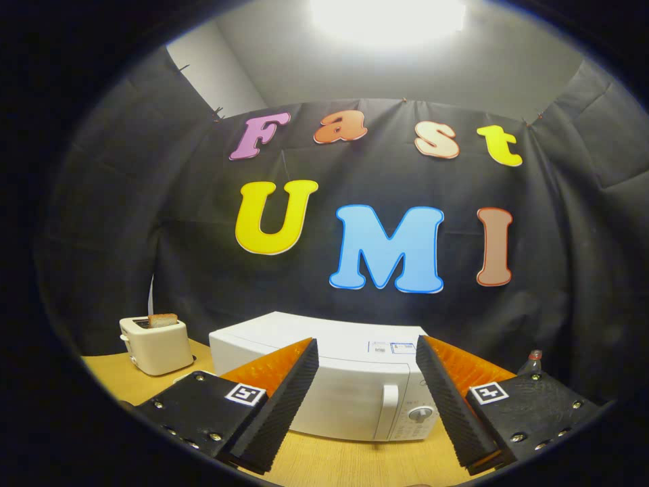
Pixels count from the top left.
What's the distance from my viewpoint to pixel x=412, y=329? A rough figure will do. 47 cm from the camera.
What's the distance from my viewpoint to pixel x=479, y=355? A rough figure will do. 49 cm from the camera.
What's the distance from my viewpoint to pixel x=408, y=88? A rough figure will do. 144 cm from the camera.
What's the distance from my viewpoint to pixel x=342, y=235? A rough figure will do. 67 cm from the camera.
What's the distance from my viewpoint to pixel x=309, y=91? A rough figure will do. 175 cm from the camera.
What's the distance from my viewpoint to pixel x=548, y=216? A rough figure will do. 51 cm from the camera.
